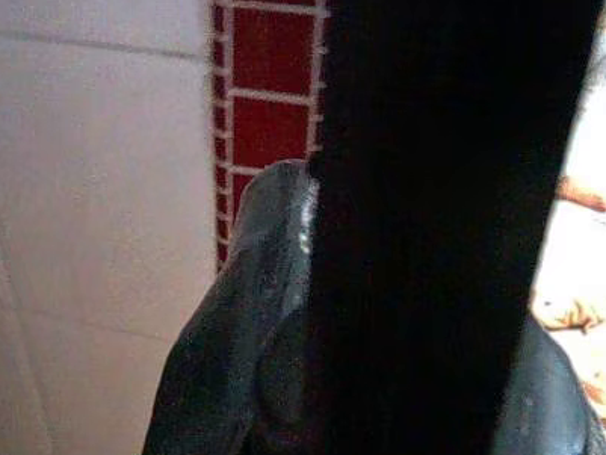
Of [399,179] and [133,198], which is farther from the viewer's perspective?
[133,198]

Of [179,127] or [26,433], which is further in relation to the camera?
[26,433]

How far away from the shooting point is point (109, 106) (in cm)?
35.8

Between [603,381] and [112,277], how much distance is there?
2.857 feet

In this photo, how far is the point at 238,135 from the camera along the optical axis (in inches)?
13.29

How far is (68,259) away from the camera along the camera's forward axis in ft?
1.451

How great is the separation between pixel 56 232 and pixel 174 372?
1.298 feet

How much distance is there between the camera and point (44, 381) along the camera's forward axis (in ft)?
1.753

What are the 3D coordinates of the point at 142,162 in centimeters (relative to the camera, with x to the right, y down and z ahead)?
(-9.9, -4.0, 37.6)

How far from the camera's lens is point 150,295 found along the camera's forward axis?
0.442 meters

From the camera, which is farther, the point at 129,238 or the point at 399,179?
the point at 129,238

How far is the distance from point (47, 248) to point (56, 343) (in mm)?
99

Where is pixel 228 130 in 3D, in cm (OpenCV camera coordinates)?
(-4.1, -5.4, 33.9)

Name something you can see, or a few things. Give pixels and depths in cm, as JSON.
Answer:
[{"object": "black handle", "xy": [452, 129], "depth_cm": 5.2}]

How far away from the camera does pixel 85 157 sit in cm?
38.6

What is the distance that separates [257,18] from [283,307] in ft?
0.833

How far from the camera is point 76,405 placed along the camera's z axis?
543mm

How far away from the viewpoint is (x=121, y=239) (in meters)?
0.419
